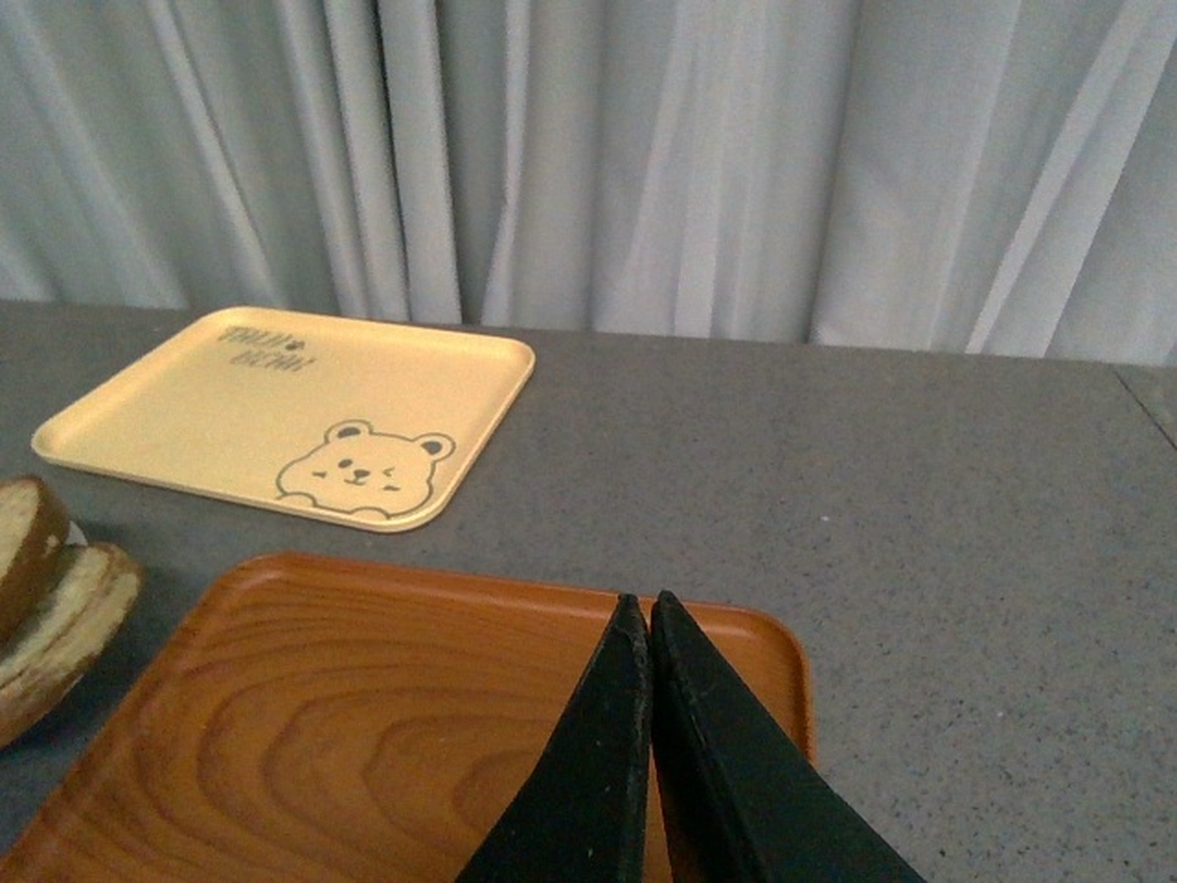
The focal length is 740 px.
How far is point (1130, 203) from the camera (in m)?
0.501
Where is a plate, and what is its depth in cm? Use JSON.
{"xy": [344, 422], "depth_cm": 53.1}
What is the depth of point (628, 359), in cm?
60.3
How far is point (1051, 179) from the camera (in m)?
0.484
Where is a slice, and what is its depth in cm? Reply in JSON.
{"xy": [50, 652], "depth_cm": 28.6}
